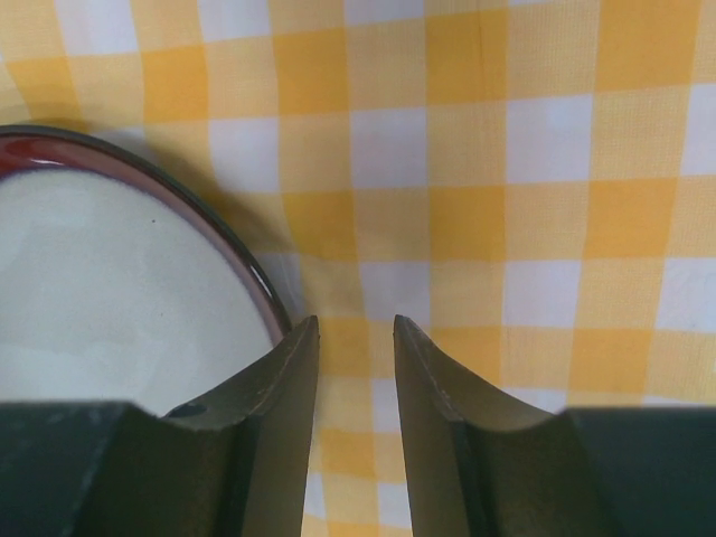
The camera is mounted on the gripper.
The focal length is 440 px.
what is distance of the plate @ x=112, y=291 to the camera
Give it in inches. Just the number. 7.2
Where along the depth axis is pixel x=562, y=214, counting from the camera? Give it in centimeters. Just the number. 14.2
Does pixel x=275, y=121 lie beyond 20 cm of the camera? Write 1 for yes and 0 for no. 0
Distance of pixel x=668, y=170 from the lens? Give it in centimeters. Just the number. 13.2
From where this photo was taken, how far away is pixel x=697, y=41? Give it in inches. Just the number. 4.7
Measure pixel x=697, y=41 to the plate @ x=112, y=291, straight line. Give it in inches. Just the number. 8.8
